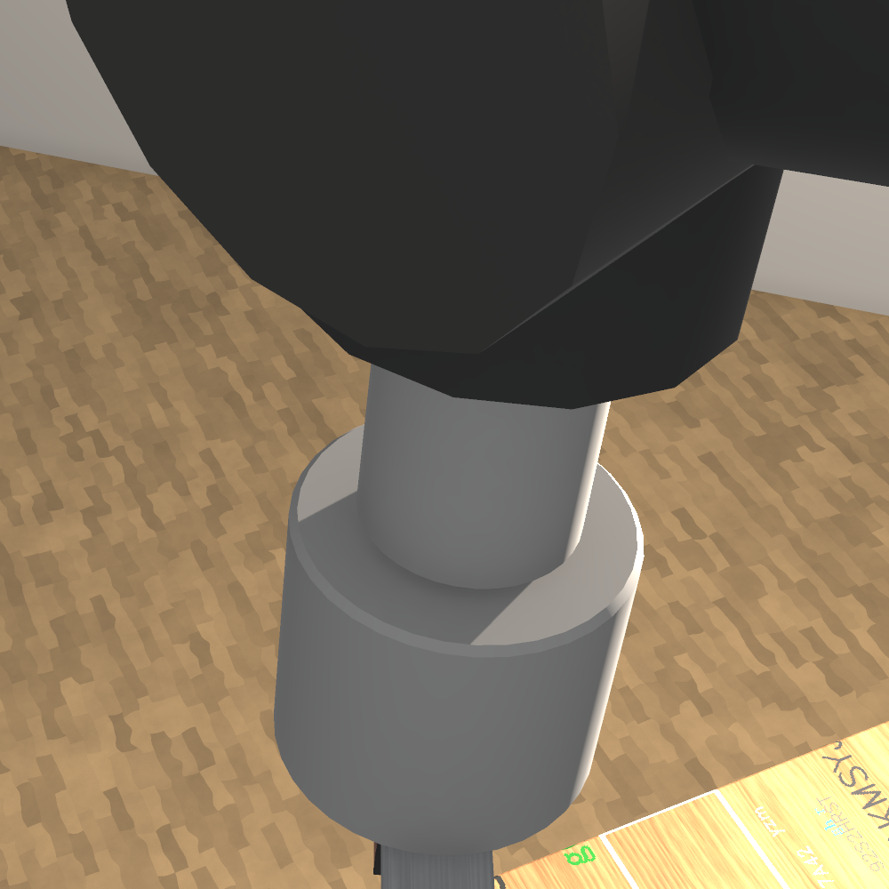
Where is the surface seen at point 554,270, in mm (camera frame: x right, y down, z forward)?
(13, -21, 216)

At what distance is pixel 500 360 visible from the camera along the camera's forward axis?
0.266m

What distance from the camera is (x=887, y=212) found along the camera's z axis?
97.88 inches

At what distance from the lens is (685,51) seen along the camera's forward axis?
202mm

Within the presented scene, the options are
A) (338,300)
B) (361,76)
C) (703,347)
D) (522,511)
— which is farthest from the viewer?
(522,511)

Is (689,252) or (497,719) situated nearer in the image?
(689,252)

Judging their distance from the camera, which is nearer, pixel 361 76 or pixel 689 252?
pixel 361 76

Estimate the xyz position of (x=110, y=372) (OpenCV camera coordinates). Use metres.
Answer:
(-0.459, -0.098, 2.500)

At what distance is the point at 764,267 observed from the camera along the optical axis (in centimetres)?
260.7

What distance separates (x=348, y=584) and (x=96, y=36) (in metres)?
0.110

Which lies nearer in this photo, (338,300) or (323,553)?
(338,300)

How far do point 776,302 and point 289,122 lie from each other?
243.3 cm

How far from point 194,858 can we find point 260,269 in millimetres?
1707

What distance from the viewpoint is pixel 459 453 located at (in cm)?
30.3

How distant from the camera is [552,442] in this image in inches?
11.94

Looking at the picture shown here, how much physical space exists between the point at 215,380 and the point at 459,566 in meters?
2.192

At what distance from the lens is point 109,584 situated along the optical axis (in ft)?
7.191

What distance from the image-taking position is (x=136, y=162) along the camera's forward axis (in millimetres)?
2873

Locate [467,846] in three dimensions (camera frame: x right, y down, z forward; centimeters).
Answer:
(0.4, 7.8, 35.2)

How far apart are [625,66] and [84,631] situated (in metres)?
2.005

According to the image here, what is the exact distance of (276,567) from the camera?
2.212 m

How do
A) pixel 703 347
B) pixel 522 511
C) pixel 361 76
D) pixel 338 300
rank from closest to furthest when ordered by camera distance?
pixel 361 76
pixel 338 300
pixel 703 347
pixel 522 511

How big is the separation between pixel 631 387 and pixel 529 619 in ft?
0.209
